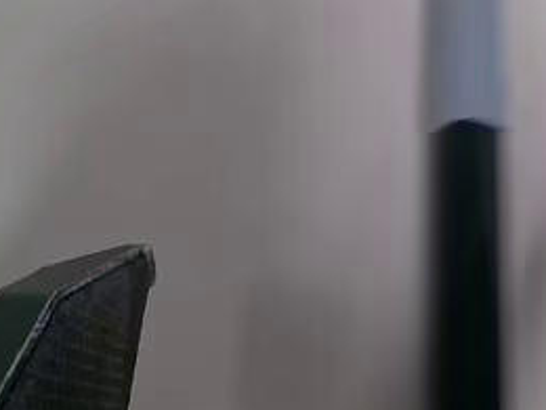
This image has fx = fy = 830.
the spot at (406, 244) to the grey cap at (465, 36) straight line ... 0.04 meters
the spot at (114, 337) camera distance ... 0.09 meters
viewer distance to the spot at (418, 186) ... 0.14 meters
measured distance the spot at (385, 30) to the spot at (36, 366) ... 0.10 meters
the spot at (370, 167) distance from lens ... 0.14 meters
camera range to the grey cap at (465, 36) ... 0.15 meters
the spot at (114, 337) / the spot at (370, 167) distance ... 0.06 meters
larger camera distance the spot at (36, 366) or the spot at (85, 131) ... The spot at (85, 131)
